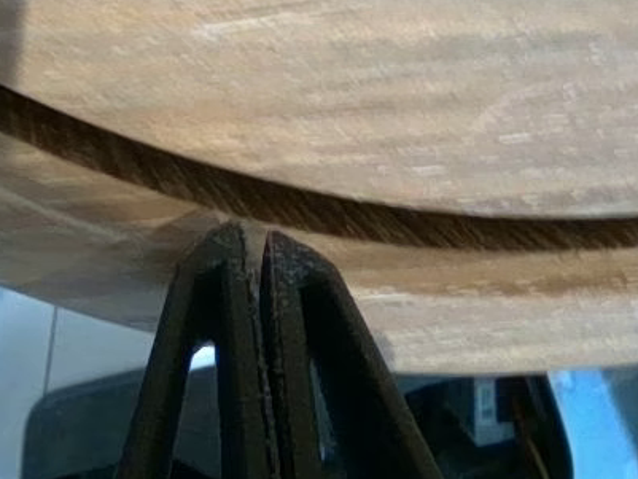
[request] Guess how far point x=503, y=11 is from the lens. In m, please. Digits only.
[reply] 0.133
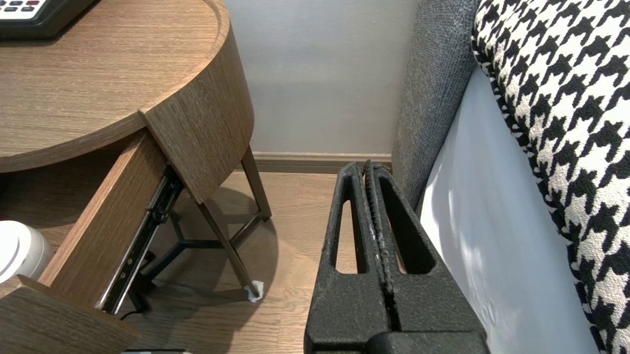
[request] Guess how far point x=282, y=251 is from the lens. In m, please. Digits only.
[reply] 0.901
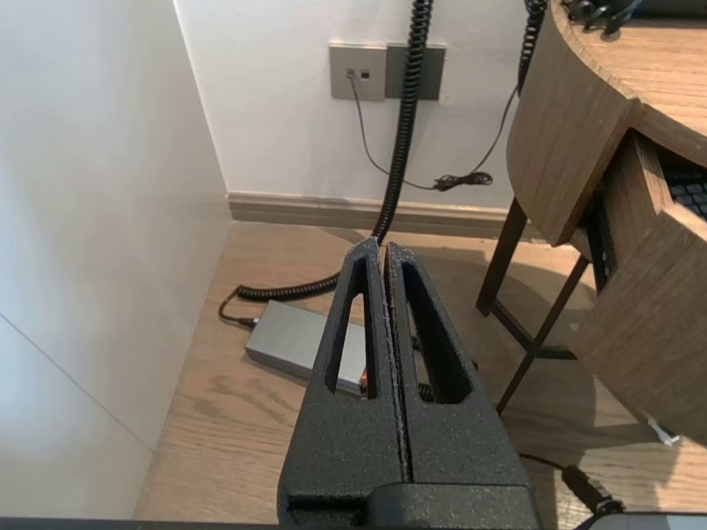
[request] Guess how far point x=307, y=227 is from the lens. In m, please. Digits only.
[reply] 1.007
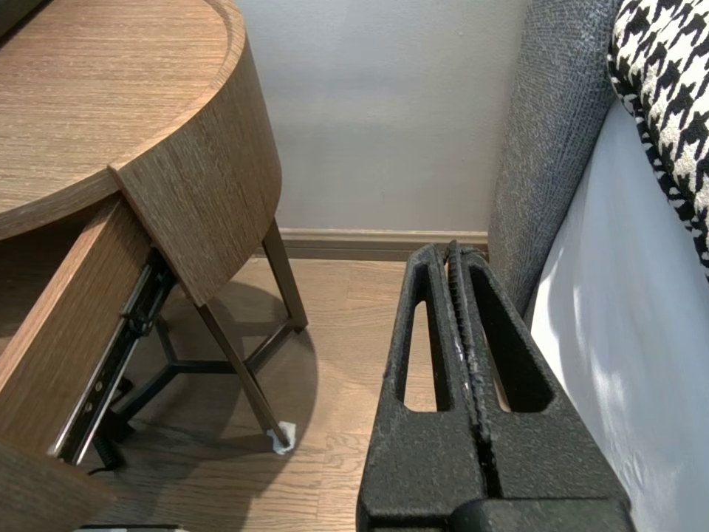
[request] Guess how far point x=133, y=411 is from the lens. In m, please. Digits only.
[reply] 0.808
